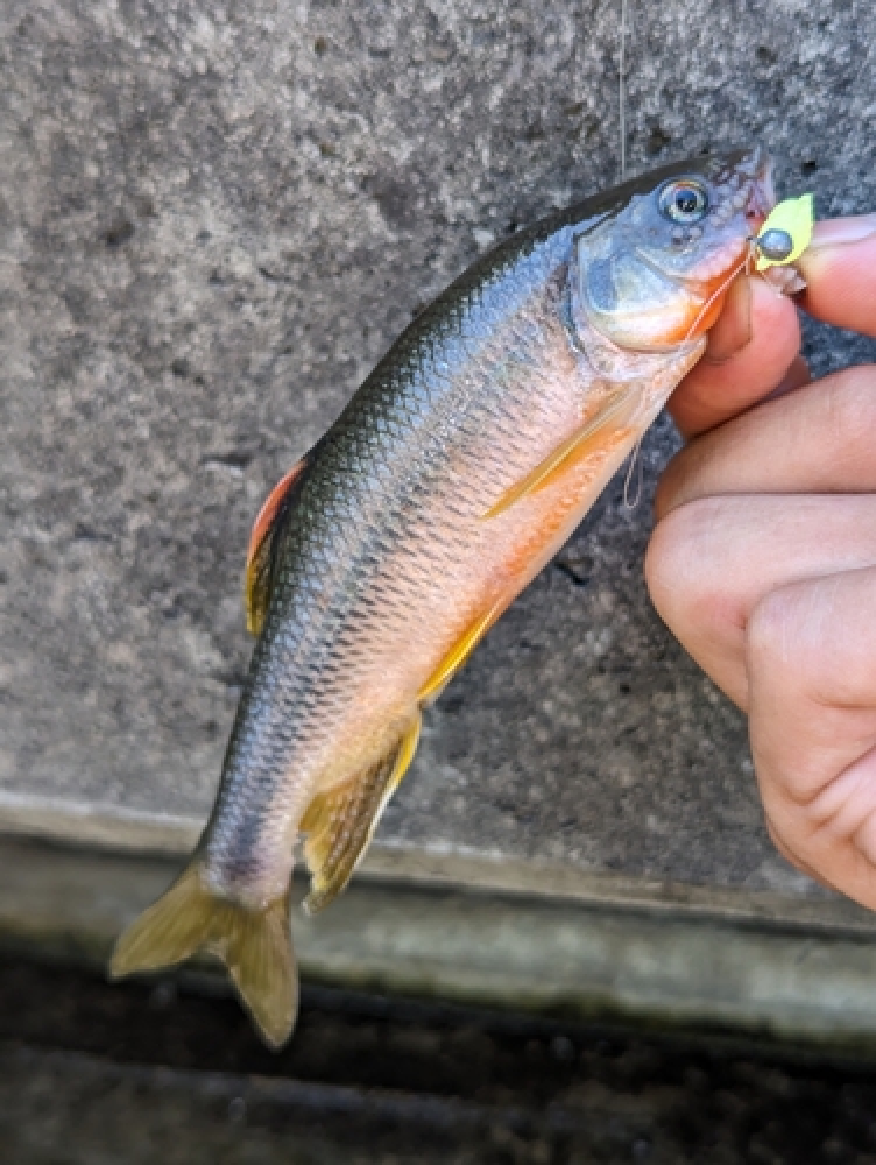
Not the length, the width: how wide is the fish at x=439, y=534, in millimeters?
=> 36 mm
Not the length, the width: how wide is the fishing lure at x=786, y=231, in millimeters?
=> 6 mm
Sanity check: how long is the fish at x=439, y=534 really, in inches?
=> 5.6 in
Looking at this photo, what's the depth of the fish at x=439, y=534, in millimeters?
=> 193 mm
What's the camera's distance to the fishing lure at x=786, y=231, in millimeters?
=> 174 mm
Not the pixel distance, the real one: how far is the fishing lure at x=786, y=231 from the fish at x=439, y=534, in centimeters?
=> 6.2 cm
